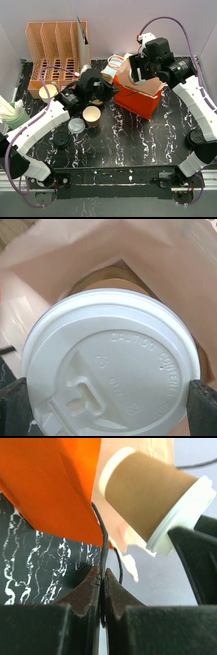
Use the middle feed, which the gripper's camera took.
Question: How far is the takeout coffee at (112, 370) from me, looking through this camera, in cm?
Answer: 14.0 centimetres, roughly.

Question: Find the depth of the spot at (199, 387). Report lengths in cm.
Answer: Looks like 12.6 centimetres.

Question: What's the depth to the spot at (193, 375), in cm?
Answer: 14.0 centimetres from the camera.

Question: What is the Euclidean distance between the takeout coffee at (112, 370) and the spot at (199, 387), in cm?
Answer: It comes to 3.9 centimetres.

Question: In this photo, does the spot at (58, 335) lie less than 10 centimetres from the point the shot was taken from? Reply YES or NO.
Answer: NO

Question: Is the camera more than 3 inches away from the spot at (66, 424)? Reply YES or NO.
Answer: YES

